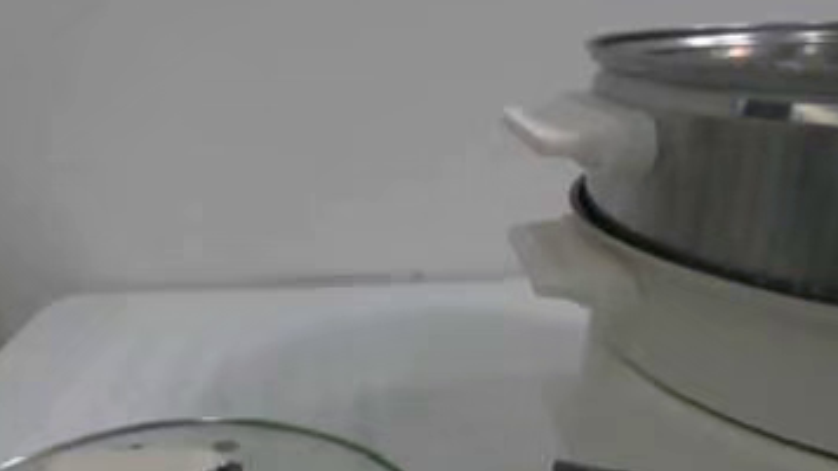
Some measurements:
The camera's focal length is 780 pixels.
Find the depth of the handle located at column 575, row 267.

I'd say 32.3 cm.

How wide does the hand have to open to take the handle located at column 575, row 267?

3.0 cm or so.

